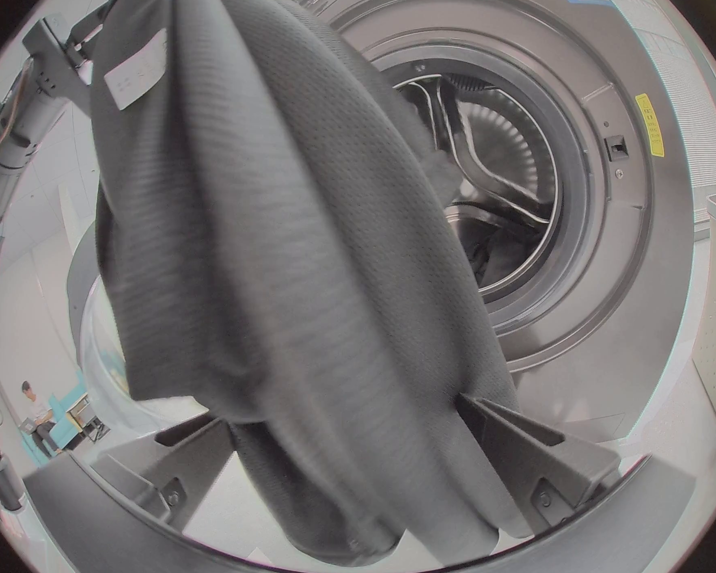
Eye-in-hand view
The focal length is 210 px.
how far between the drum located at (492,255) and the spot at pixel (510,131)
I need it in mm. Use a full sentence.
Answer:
The distance from the drum located at (492,255) to the spot at pixel (510,131) is 273 mm.
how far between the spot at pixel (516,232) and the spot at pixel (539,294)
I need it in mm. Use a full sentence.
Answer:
The distance from the spot at pixel (516,232) to the spot at pixel (539,294) is 200 mm.
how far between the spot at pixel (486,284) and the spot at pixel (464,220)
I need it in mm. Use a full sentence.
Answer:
The distance from the spot at pixel (486,284) to the spot at pixel (464,220) is 198 mm.
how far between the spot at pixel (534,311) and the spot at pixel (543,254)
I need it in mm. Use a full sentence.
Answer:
The distance from the spot at pixel (534,311) to the spot at pixel (543,254) is 74 mm.
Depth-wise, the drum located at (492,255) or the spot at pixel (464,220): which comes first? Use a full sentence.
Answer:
Of the drum located at (492,255) and the spot at pixel (464,220), the camera is closer to the drum located at (492,255).
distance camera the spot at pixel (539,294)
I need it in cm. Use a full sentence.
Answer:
The range from the camera to the spot at pixel (539,294) is 17.5 cm.
